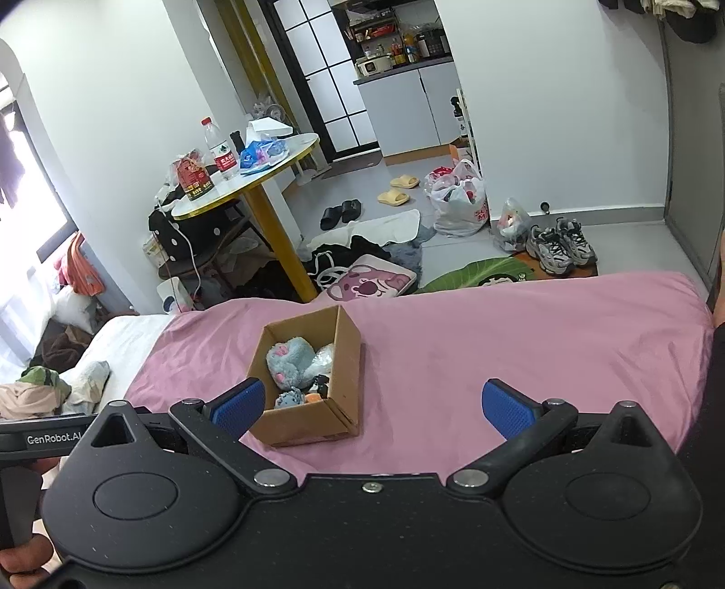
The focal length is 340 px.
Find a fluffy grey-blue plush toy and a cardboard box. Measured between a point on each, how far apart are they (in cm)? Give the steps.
Fluffy grey-blue plush toy: at (288, 360), depth ≈ 49.5 cm
Cardboard box: at (333, 418), depth ≈ 39.0 cm
Gap across the image ≈ 9.5 cm
Depth gap = 49.5 - 39.0 = 10.5 cm
Total distance = sqrt(gap across the image^2 + depth gap^2) = sqrt(9.5^2 + 10.5^2) = 14.2 cm
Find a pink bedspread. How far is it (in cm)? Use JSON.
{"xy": [605, 340], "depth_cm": 38.8}
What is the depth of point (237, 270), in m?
1.612
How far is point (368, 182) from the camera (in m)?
2.347
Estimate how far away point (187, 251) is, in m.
1.280
